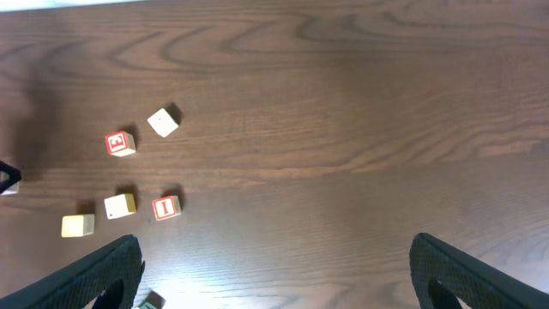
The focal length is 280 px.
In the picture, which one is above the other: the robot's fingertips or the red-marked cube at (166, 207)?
The red-marked cube at (166, 207)

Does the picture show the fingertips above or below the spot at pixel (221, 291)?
Above

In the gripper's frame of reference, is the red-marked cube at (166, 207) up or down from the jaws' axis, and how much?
Down by 17.4 centimeters

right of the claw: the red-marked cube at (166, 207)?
No

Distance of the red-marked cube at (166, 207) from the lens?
About 41.5 centimeters

